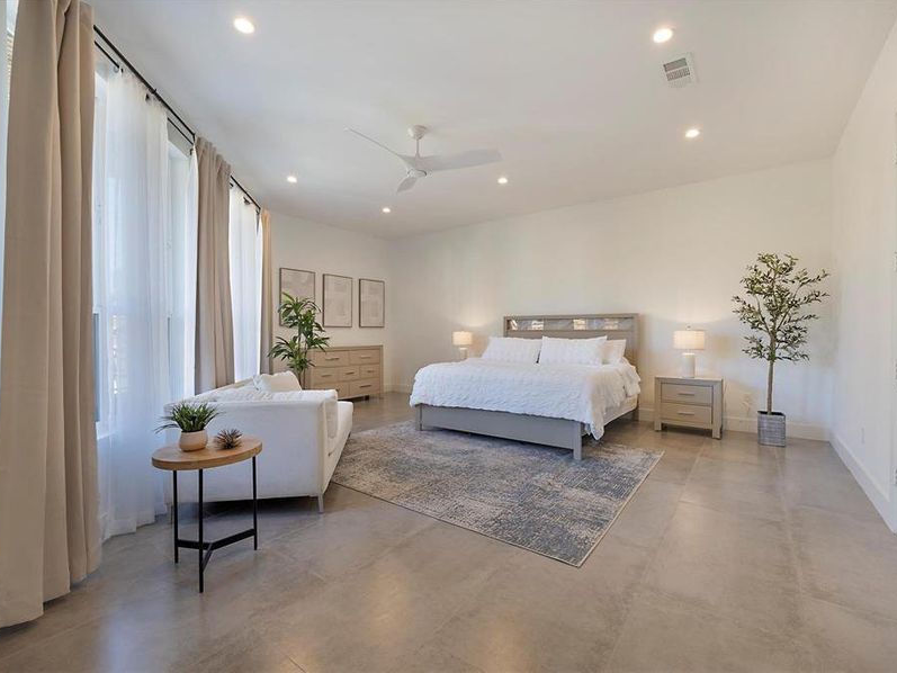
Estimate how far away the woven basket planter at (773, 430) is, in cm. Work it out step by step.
Edge pixels: (771, 411), (771, 446)
Real size ≈ 36.4 cm
Size in the image = 446 − 411 = 35 px
Focal length ≈ 400 px
Distance from the camera = focal length × real size ÷ size in the image = 400 × 36.4 ÷ 35 = 416.0 cm
